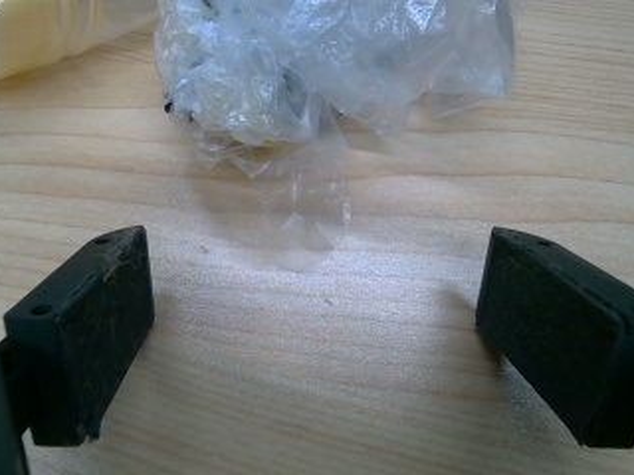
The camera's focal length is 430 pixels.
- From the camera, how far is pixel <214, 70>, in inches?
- It's 3.8 in away.
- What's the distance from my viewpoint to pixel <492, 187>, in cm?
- Close to 12.5 cm.
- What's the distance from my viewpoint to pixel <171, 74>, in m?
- Maybe 0.098 m.
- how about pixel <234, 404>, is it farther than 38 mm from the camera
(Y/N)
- Y
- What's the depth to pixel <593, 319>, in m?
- Looks like 0.067 m.
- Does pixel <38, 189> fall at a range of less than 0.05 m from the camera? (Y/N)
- N
